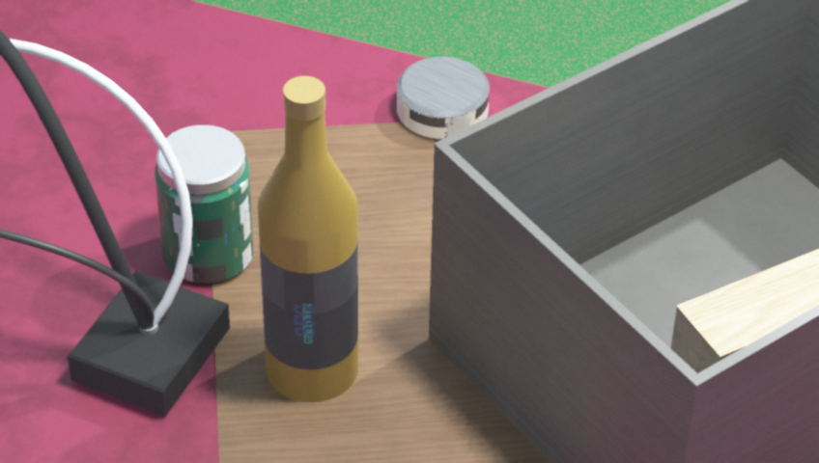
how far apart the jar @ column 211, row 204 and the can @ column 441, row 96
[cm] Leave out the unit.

29

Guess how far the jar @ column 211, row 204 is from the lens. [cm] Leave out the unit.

173

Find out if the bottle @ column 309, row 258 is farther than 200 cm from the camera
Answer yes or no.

No

